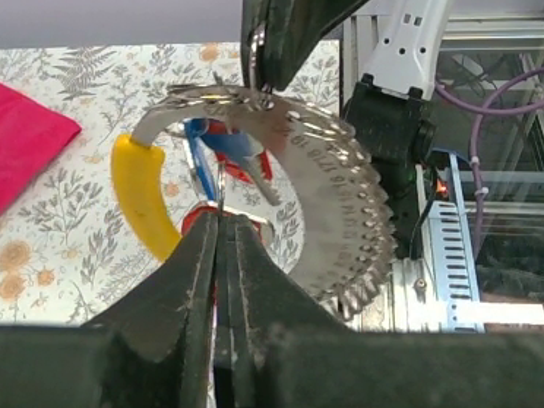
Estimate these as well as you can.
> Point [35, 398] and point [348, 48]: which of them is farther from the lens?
Looks like point [348, 48].
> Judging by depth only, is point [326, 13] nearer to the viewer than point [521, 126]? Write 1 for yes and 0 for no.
1
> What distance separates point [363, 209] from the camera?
7.0 inches or so.
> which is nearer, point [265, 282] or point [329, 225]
I'd say point [265, 282].
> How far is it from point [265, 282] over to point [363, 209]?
They're about 3.4 inches apart.
